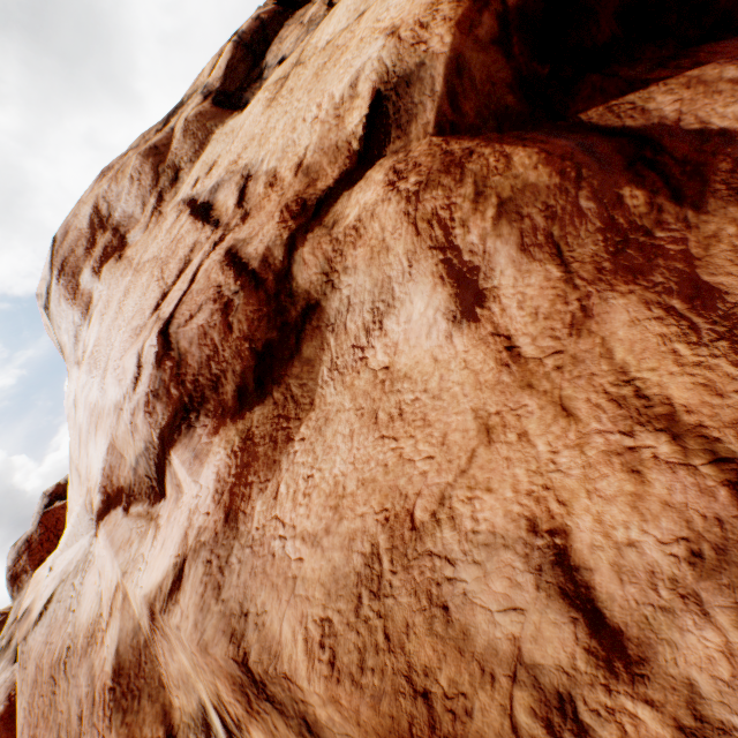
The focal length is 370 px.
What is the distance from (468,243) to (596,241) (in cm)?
77

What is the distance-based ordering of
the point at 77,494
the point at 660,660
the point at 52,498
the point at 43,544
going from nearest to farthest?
the point at 660,660 < the point at 77,494 < the point at 43,544 < the point at 52,498

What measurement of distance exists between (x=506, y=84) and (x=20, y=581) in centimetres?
1678

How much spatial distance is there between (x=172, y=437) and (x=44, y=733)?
3429 mm

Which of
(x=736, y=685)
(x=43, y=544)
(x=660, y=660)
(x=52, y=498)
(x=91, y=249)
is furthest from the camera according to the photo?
(x=52, y=498)

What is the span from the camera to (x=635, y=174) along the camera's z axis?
227 cm

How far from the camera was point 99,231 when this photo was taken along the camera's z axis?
813cm

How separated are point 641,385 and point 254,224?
3801 mm

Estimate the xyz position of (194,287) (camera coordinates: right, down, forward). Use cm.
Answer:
(-188, -87, 396)

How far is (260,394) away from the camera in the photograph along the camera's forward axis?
3.33m

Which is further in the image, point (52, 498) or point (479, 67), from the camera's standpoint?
point (52, 498)

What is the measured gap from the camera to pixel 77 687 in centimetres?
357

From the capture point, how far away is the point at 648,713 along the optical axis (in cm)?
117

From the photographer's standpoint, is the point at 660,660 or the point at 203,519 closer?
the point at 660,660

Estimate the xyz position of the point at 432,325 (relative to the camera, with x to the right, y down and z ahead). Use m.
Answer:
(0.44, -0.30, 2.54)

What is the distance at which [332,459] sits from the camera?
2.57 m

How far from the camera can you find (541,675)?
1344 mm

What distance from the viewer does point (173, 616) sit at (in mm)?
2582

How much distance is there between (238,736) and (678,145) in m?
4.65

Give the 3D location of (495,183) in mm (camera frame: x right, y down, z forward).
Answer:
(873, -1279, 2551)

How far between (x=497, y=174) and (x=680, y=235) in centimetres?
116

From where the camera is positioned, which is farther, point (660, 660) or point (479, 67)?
point (479, 67)

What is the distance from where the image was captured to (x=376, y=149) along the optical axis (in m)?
3.45
